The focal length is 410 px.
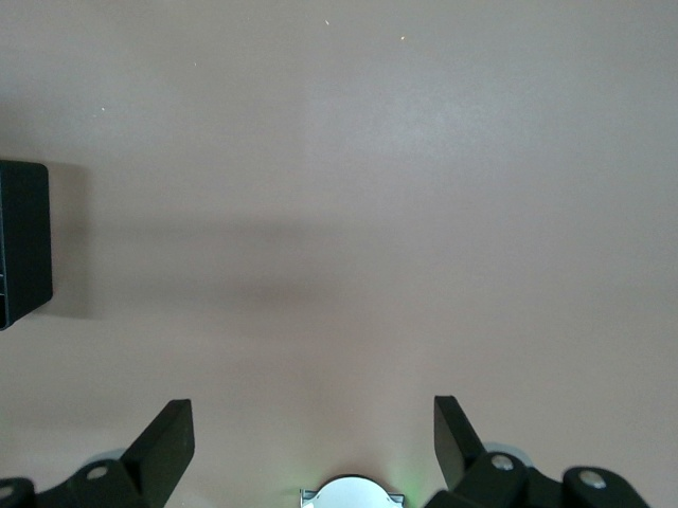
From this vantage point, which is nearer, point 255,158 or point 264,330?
point 255,158

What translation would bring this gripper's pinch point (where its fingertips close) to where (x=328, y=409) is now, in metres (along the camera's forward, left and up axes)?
(0.546, 0.011, -0.207)

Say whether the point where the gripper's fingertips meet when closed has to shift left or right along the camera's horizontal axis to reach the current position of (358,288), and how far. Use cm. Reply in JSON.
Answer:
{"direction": "right", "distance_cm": 3.8}

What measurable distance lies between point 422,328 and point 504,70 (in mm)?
406

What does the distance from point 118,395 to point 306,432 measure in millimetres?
339

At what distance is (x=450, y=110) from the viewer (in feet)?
1.946

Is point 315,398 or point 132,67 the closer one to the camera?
point 132,67

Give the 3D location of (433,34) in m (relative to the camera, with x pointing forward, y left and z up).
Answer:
(0.571, -0.129, 0.311)

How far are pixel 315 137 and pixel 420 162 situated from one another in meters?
0.160

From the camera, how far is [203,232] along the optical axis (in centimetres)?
64.6

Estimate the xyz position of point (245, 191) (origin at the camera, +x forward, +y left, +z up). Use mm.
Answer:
(629, 148, 99)

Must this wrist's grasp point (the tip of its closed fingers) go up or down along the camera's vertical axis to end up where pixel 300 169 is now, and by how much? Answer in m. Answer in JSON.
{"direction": "up", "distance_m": 0.189}

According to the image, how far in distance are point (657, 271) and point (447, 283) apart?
1.071ft

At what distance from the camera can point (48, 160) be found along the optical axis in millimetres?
628

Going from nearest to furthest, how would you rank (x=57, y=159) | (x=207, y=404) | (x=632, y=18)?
(x=632, y=18)
(x=57, y=159)
(x=207, y=404)

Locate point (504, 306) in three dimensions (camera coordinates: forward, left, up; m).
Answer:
(0.656, -0.262, -0.082)

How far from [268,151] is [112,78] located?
251mm

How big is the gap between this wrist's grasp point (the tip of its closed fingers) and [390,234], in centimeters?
48.9

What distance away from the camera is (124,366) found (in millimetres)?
705

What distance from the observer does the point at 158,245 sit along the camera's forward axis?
653 millimetres

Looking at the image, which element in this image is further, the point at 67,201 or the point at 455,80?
the point at 67,201

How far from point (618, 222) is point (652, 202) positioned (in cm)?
5.5

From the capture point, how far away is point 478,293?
653mm

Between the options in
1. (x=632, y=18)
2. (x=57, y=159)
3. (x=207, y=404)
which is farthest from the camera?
(x=207, y=404)

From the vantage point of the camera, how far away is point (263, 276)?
659 millimetres

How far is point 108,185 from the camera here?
2.080 feet

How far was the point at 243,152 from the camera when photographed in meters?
0.616
